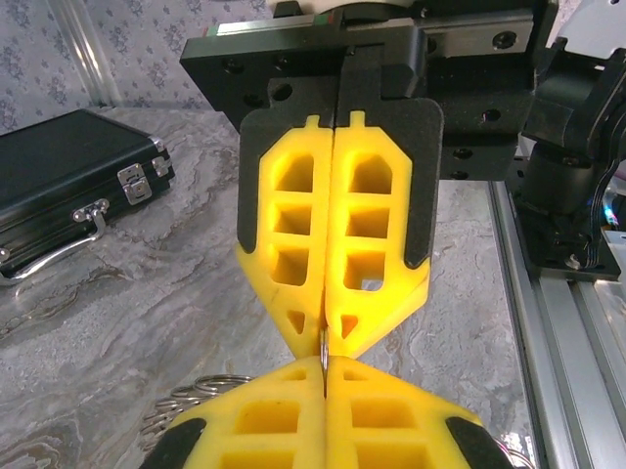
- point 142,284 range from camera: 34.4cm
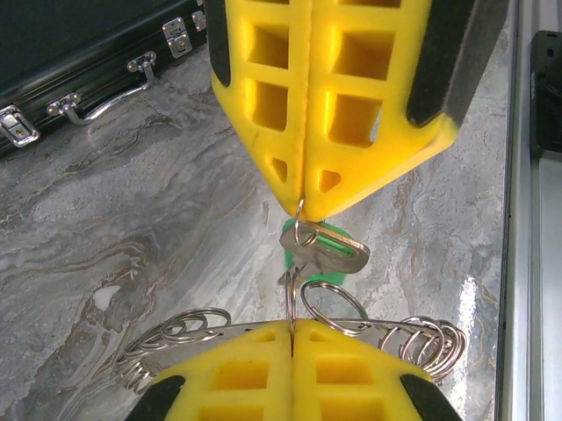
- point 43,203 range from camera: 33.0cm
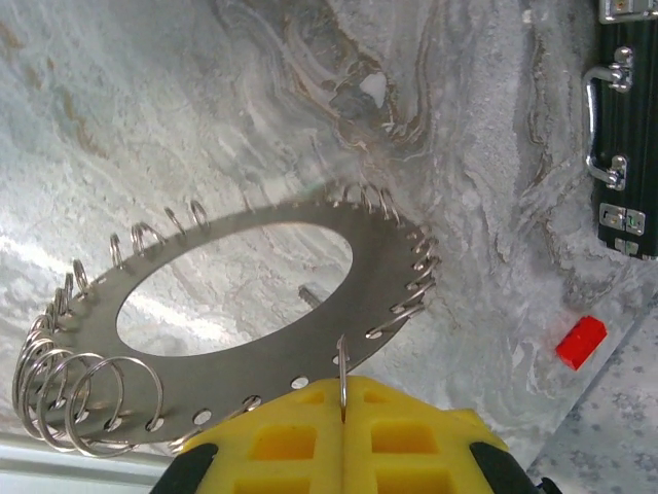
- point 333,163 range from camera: 26.4cm
